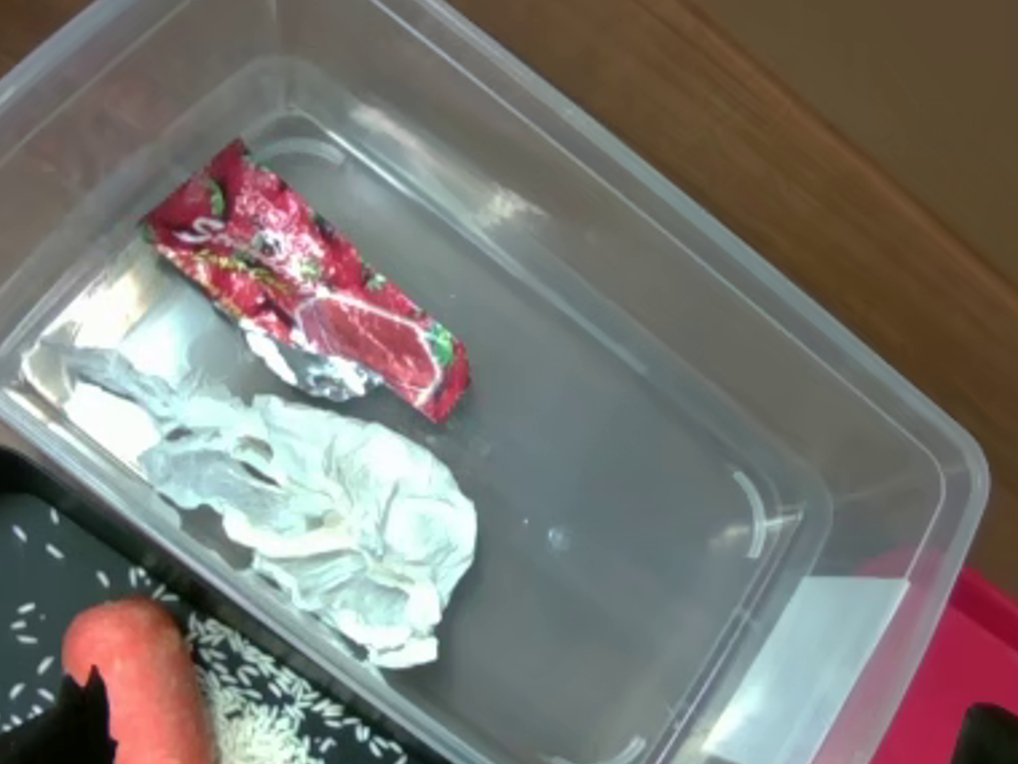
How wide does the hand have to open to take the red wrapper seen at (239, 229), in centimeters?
4.9 centimeters
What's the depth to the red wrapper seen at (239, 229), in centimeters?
34.4 centimeters
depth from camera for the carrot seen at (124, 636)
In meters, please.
0.283 meters
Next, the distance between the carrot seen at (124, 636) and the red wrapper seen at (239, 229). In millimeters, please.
161 millimeters
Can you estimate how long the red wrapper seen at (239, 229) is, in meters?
0.137 meters
